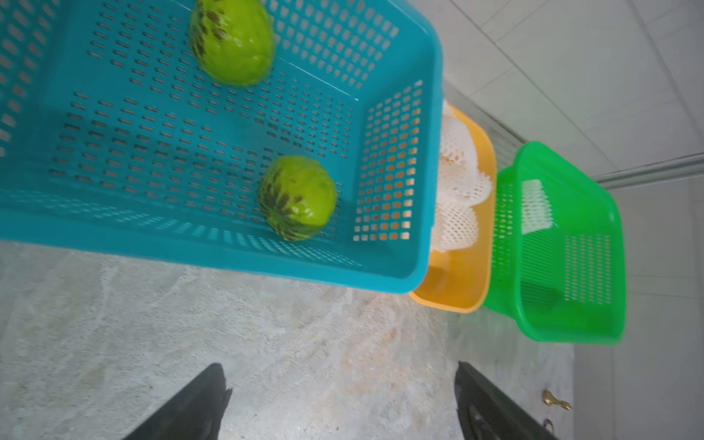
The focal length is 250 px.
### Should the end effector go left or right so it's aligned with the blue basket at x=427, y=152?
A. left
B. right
B.

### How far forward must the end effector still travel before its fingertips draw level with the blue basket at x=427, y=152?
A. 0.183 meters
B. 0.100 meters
A.

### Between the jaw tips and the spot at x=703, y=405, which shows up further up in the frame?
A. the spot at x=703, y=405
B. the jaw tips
B.

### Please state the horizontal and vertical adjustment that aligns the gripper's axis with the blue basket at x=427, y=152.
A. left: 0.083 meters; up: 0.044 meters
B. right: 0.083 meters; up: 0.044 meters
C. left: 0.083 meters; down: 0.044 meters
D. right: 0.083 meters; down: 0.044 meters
B.

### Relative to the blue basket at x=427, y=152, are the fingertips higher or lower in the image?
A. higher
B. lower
B.

